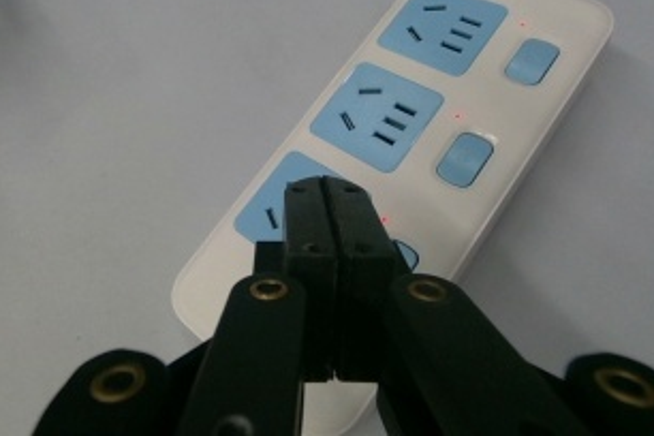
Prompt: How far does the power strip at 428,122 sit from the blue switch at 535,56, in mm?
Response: About 41mm.

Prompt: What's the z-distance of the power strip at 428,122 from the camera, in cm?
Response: About 15.0cm.

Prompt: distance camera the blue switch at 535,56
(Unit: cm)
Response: About 15.0cm.

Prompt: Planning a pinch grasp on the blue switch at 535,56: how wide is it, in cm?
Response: About 1.1cm.

